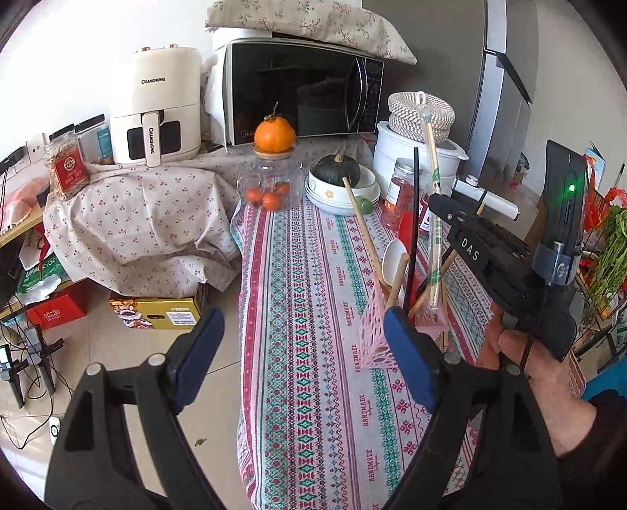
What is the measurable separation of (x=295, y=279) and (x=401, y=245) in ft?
0.607

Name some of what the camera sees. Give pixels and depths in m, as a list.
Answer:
- white spoon [394,257]: 0.239 m
- patterned tablecloth [314,275]: 0.383 m
- air fryer [161,106]: 0.386 m
- green squash [339,173]: 0.475 m
- pink lattice utensil holder [374,337]: 0.229 m
- black chopstick [414,235]: 0.235 m

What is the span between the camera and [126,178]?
1.374ft

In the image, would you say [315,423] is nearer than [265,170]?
Yes

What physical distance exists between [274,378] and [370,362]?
11.4 centimetres

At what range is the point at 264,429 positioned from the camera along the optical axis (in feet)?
0.653

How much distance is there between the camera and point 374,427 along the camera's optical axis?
0.204 meters

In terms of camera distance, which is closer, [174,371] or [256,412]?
[174,371]

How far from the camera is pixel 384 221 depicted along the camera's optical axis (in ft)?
1.632

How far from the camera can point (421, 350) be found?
0.246 feet

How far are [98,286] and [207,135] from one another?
0.681 m

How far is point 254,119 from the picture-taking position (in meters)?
0.477

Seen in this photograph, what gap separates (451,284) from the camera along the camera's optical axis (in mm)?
380

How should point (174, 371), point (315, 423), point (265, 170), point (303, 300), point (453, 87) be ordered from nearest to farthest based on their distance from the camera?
1. point (174, 371)
2. point (315, 423)
3. point (303, 300)
4. point (265, 170)
5. point (453, 87)

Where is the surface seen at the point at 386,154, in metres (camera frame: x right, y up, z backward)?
(0.194, 0.214, -0.507)

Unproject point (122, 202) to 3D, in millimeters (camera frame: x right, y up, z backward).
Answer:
(-395, 98, -414)

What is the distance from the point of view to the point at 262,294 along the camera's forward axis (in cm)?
34.6

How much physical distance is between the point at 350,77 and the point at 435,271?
56.5cm
